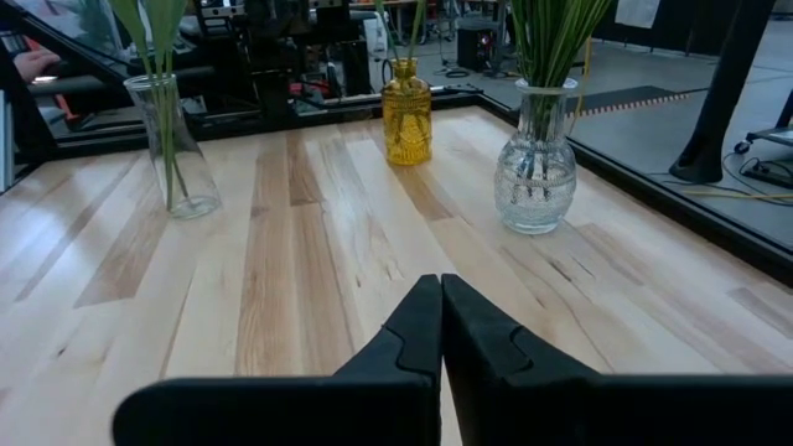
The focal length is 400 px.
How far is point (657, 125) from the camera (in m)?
3.050
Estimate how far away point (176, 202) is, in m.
0.443
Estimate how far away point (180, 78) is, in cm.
91.5
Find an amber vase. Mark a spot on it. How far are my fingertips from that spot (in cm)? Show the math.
Where the fingertips would meet: pixel (441, 292), depth ≈ 10.9 cm
Amber vase: pixel (405, 92), depth ≈ 50.7 cm
Ahead = object depth - fingertip depth = 50.7 - 10.9 = 39.8 cm
Right of the fingertips ≈ -0.7 cm
Down from the fingertips ≈ -18.7 cm
Straight-line distance = √(ahead² + right² + down²) = √(39.8² + (-0.7)² + (-18.7)²) = 44.0 cm
